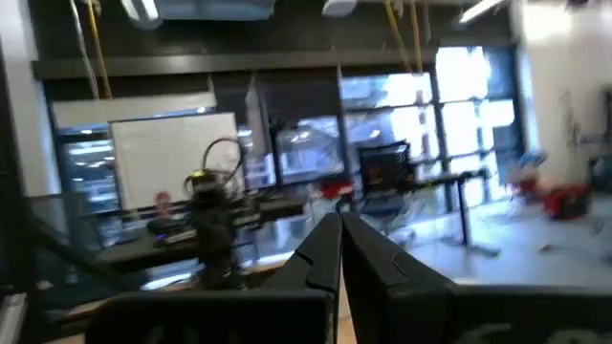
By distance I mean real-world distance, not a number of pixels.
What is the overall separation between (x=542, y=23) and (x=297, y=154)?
3.85 m

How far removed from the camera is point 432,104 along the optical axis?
160.64 inches

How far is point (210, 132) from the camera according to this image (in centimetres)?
250.9

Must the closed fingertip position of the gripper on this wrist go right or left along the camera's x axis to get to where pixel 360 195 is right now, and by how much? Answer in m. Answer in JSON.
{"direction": "right", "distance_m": 0.386}

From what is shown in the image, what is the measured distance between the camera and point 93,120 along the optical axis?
116.24 inches

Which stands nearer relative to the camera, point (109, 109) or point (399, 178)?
point (399, 178)

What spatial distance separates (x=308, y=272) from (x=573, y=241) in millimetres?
3789

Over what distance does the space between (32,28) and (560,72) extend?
20.142 feet

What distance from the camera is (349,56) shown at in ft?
12.13

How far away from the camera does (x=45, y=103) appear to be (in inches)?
111.21

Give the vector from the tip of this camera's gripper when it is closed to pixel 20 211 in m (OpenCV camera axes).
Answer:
(-0.553, 0.054, 0.465)

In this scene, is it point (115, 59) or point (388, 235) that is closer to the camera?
point (115, 59)

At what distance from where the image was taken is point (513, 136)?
4495mm

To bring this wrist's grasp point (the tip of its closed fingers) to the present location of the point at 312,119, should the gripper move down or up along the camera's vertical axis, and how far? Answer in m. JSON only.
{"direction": "up", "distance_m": 0.628}

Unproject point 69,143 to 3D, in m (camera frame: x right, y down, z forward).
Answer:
(-2.283, -0.275, 2.902)

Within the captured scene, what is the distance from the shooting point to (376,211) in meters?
3.58

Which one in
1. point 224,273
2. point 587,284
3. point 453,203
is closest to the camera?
point 224,273

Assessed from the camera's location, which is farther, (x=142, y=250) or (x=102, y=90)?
(x=102, y=90)

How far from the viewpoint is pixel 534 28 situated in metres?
4.23

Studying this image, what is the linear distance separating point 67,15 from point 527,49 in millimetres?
5408

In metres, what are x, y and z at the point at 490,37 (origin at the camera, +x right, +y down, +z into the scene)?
(2.486, -1.886, 4.301)

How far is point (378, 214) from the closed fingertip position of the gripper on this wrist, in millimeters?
3593

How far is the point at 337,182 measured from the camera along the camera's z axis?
3.02 metres

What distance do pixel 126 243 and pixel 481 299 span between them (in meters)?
1.39

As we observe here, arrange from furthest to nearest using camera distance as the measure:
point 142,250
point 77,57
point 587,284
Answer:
point 77,57 → point 587,284 → point 142,250

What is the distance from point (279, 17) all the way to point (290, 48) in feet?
1.14

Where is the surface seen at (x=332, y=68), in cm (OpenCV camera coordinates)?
(24.3, -123.1, 365.9)
